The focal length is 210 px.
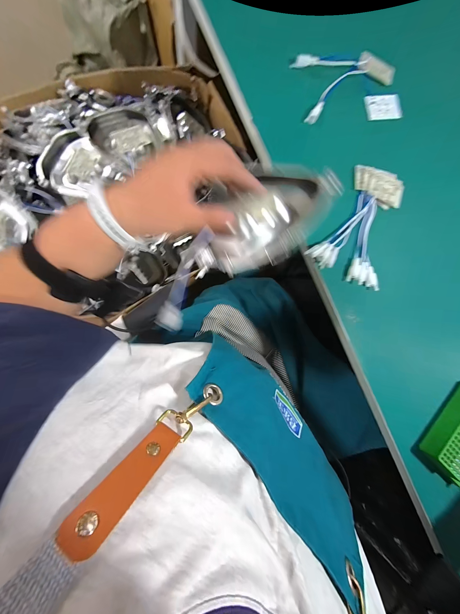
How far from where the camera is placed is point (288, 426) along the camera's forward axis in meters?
0.271

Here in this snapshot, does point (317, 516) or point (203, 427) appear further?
point (317, 516)

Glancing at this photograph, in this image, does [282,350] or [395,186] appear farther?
[282,350]

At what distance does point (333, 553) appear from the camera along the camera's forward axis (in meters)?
0.193

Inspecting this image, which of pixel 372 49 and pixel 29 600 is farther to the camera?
pixel 372 49

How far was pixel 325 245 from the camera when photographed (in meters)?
0.310

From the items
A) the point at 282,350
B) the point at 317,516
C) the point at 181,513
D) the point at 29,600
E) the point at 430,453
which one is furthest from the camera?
the point at 282,350

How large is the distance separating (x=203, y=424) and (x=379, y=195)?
16.14 inches

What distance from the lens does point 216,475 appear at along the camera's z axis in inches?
6.06

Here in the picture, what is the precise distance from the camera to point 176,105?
1.730 feet

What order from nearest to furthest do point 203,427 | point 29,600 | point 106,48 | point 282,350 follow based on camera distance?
point 29,600, point 203,427, point 282,350, point 106,48

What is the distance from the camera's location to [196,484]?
0.451 feet

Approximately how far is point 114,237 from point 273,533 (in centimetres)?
27.6

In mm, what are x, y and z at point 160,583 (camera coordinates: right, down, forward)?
(-33, 131, 101)

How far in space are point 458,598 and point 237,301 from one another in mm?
518

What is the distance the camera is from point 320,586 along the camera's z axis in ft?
0.527

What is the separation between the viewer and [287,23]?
57.9 cm

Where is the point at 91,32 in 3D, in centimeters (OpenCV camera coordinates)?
(-47.6, -93.8, 72.7)

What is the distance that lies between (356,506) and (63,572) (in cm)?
95.5

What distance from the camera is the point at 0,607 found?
7.6 centimetres

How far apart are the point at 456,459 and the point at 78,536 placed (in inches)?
19.33

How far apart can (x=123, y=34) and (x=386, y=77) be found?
0.880m

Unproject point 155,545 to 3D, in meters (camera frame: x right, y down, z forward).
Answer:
(-0.039, 0.124, 0.110)
